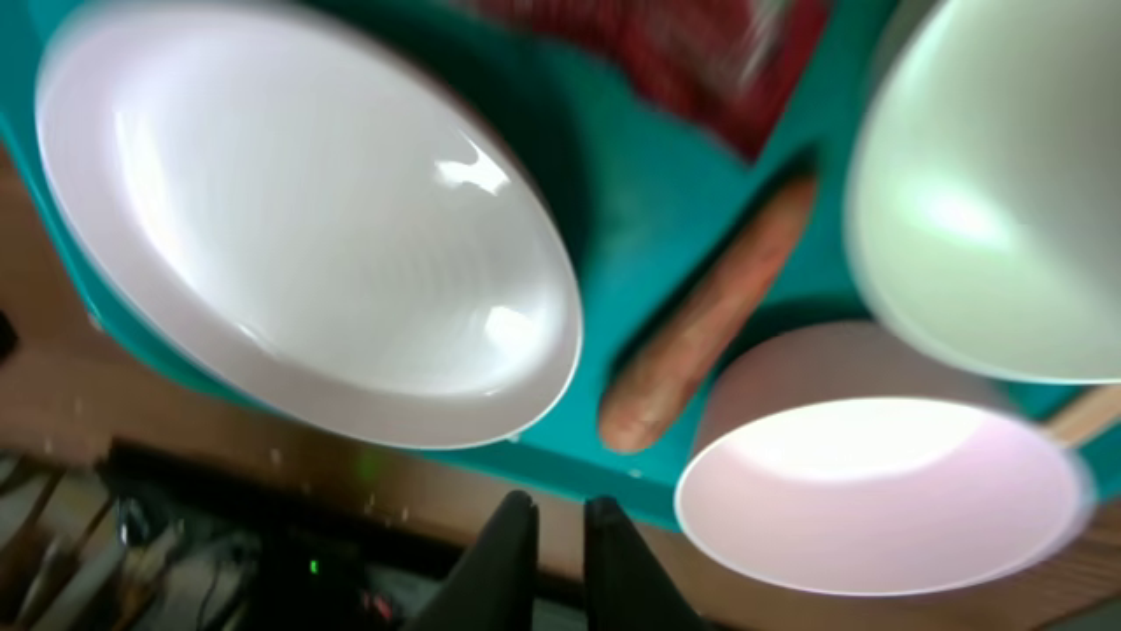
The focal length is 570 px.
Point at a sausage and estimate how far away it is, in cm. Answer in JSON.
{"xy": [652, 391], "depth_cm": 20.1}
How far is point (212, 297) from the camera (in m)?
0.236
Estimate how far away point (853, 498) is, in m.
0.241
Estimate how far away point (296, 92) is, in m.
0.172
